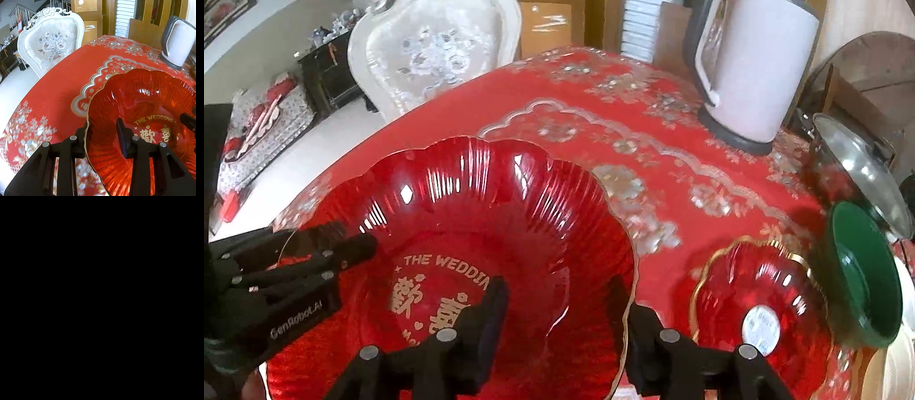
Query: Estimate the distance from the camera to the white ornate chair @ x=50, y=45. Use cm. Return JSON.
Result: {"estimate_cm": 49.7}
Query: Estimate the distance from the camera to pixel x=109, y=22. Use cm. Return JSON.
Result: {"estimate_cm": 72.2}
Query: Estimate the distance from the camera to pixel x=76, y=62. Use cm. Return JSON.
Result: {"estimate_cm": 31.6}
